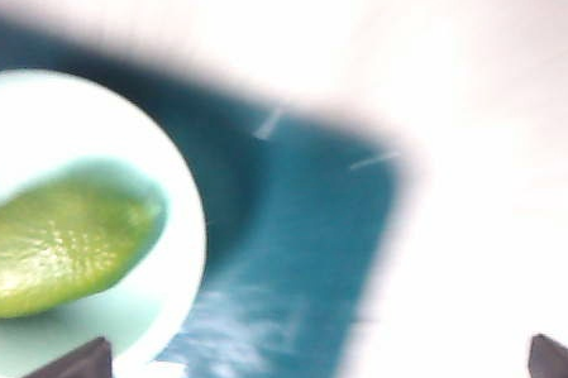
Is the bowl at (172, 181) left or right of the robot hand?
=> Left.
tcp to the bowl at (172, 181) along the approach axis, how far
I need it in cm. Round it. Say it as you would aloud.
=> Thirteen centimetres.
